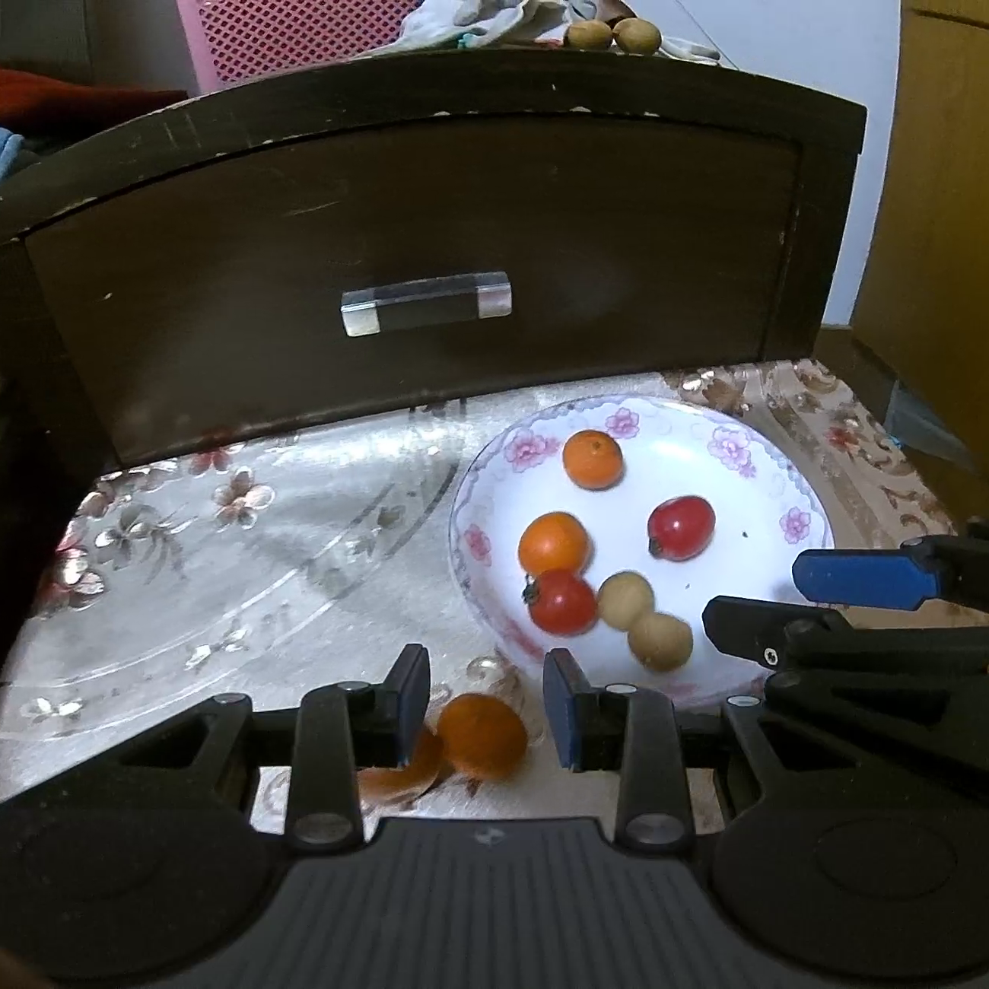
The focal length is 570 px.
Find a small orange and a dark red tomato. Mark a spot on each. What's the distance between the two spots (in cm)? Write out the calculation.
Small orange: at (590, 455), depth ≈ 28.2 cm
Dark red tomato: at (683, 523), depth ≈ 24.9 cm
Gap across the image ≈ 5.1 cm
Depth gap = 28.2 - 24.9 = 3.3 cm
Distance = sqrt(gap across the image^2 + depth gap^2) = sqrt(5.1^2 + 3.3^2) = 6.1 cm
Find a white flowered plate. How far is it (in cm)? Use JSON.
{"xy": [679, 448], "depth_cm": 29.9}
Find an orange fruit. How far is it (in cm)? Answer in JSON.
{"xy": [484, 736], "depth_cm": 19.8}
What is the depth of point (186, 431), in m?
0.323
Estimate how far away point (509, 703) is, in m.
0.234
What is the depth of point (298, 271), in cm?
26.6
